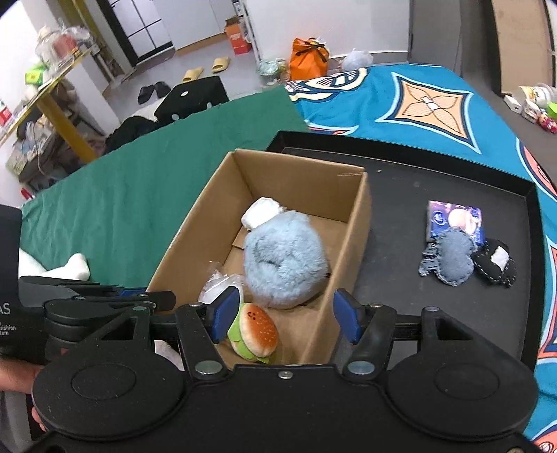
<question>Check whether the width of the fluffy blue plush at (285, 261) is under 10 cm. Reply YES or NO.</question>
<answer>YES</answer>
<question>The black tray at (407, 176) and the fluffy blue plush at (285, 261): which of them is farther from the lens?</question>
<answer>That would be the black tray.</answer>
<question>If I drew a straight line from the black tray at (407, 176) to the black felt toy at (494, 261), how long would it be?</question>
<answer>Estimated: 16.5 cm.</answer>
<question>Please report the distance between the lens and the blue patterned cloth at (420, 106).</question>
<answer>39.2 cm from the camera.</answer>
